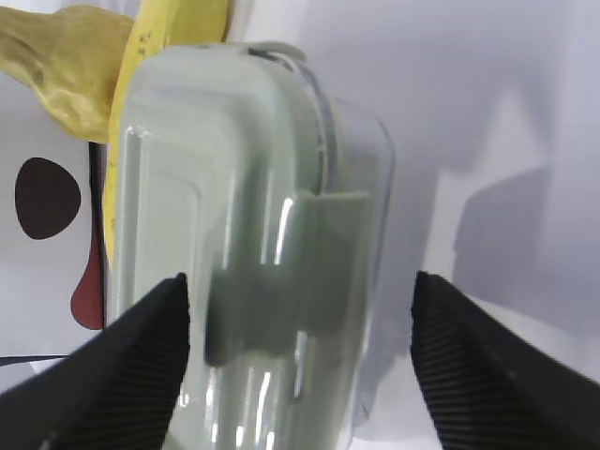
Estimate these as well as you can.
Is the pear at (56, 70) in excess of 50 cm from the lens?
No

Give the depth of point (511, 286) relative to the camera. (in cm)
That's 12.6 cm.

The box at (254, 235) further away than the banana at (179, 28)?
No

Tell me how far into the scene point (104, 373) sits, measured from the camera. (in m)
Close to 0.075 m.

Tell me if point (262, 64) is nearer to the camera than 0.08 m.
No

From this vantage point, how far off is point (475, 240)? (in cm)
Somewhere near 13.2 cm.

